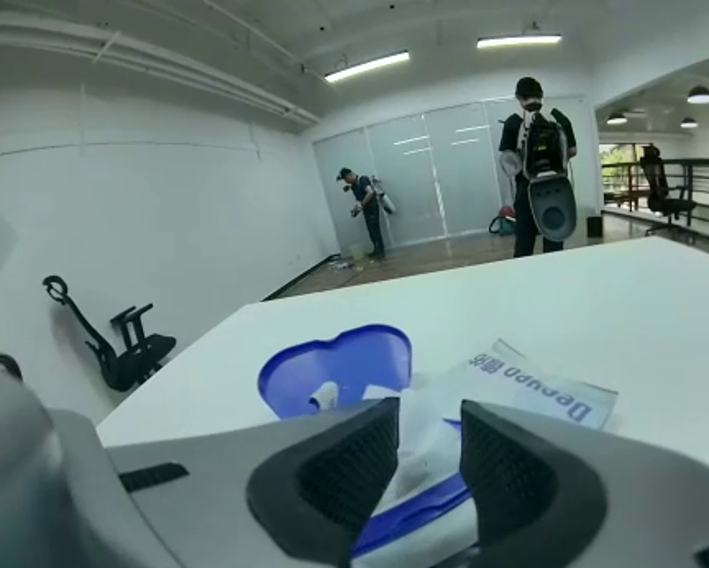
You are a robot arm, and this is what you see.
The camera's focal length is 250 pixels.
- For this image, is the camera closer to the surface at (x=317, y=181) or not, when compared with the surface at (x=307, y=115)? Answer yes or no.
- no
- If you measured straight from the surface at (x=222, y=296) to the surface at (x=317, y=181) with a ruler, what would you get? Round it.
- Around 3.0m, point to point.
- How far does the camera sit from the surface at (x=332, y=258)? Round it.
- Looks like 5.1m.
- the depth at the surface at (x=629, y=127)? Round it.
- I'd say 2.7m.
- Tell me the distance from the viewpoint to the surface at (x=425, y=235). Round it.
- Roughly 4.5m from the viewpoint.
- Please give distance of the surface at (x=332, y=258) from the surface at (x=296, y=289). Round it.
- roughly 1.6m
- Guess how far the surface at (x=296, y=289) is from the lens. Round it.
- The camera is 3.7m from the surface at (x=296, y=289).
